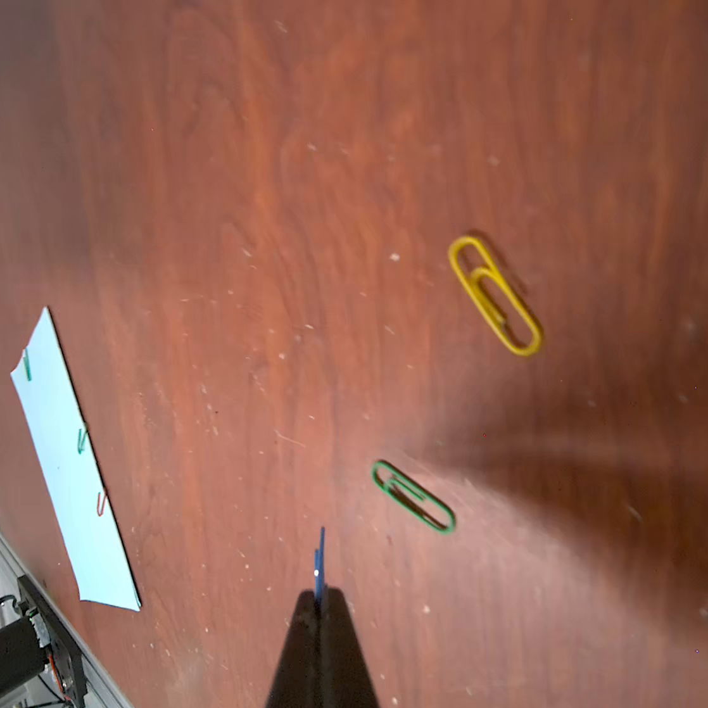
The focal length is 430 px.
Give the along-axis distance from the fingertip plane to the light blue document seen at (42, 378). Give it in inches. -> about 9.4 in
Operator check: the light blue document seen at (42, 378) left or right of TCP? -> left
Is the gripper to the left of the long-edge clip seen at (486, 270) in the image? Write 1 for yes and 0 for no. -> 1
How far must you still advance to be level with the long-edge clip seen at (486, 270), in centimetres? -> about 3.4 cm
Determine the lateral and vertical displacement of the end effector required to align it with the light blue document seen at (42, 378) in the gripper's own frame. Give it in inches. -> left 8.9 in, down 2.7 in
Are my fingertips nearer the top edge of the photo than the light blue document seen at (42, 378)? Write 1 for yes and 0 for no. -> 0
